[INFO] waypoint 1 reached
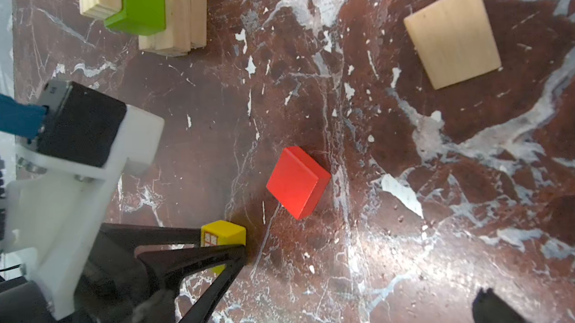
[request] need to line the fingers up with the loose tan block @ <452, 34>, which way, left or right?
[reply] Right
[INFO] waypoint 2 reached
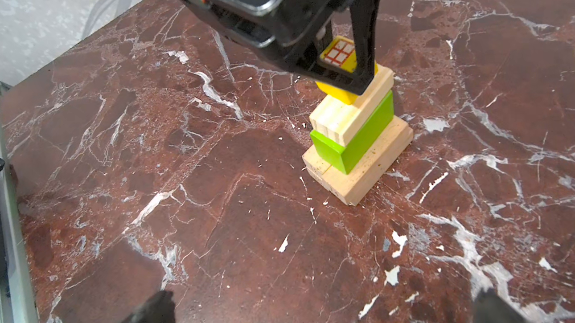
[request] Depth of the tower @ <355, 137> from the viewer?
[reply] 20.7 centimetres
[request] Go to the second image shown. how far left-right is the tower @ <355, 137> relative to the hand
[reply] Right 2.6 centimetres
